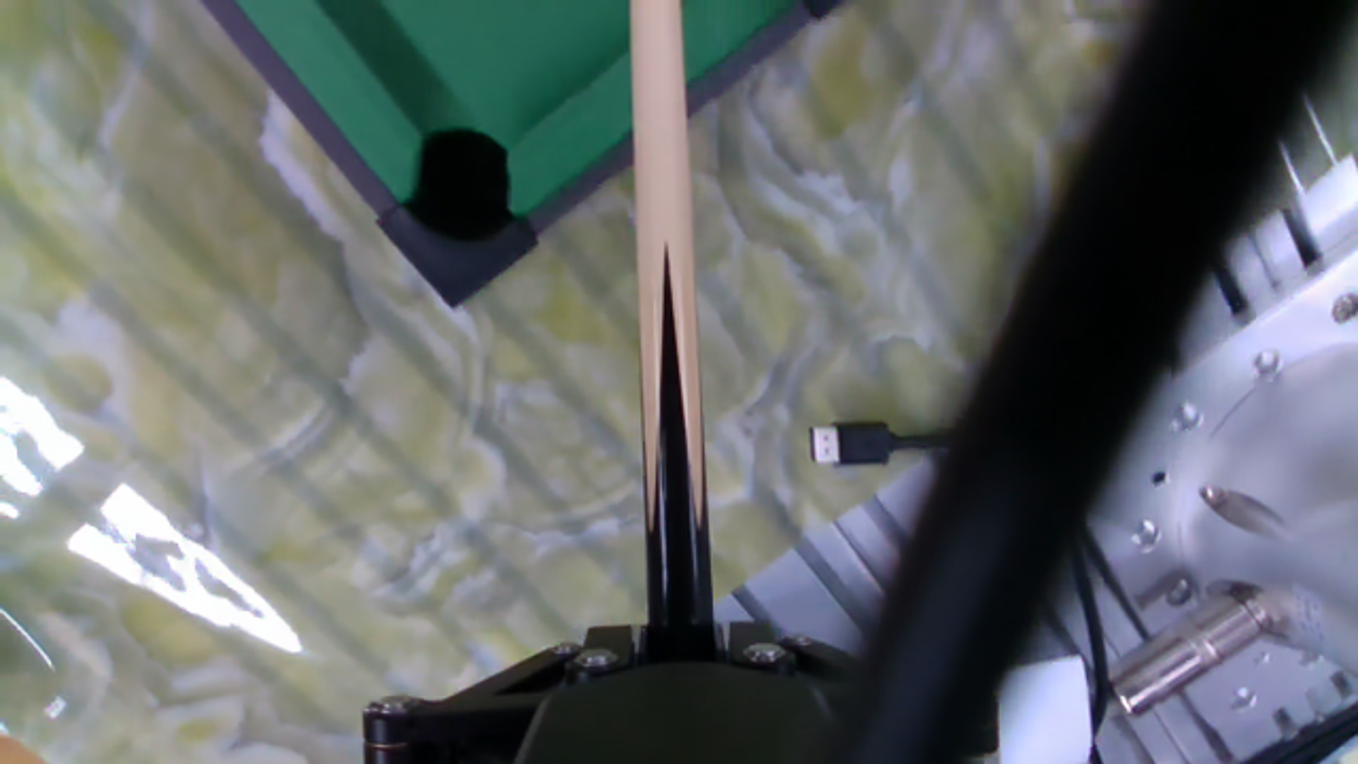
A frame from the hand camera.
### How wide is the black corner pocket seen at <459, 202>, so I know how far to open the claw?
I'd say 30 mm.

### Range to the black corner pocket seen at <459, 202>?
Close to 332 mm.

